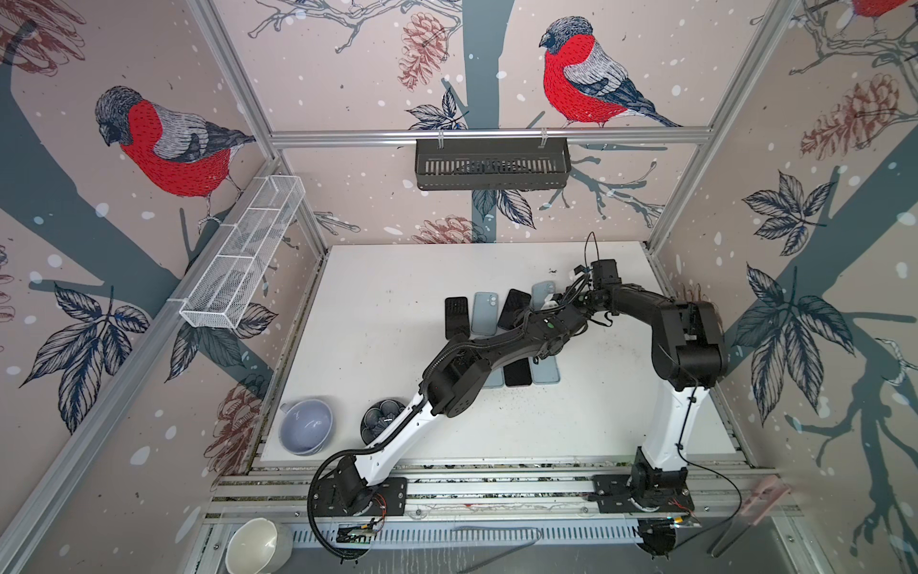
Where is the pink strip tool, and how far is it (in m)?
(771, 491), 0.751 m
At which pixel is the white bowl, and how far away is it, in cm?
(259, 545), 68.5 cm
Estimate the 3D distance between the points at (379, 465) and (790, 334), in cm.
86.7
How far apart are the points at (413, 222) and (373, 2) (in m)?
0.621
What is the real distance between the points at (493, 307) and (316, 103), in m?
0.750
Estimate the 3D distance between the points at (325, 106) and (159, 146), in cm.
39.2
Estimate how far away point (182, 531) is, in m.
0.674
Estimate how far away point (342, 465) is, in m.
0.663
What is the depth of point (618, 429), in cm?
83.8
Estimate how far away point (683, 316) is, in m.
0.605
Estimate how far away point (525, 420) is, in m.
0.854
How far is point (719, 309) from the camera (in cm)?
95.4
